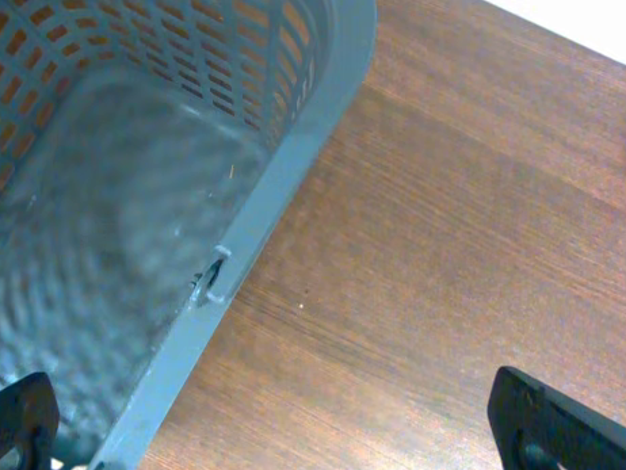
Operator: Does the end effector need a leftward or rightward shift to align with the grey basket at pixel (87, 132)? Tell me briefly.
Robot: Going by the photo, left.
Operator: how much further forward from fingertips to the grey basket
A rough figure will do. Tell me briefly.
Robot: 38 cm from the fingertips.
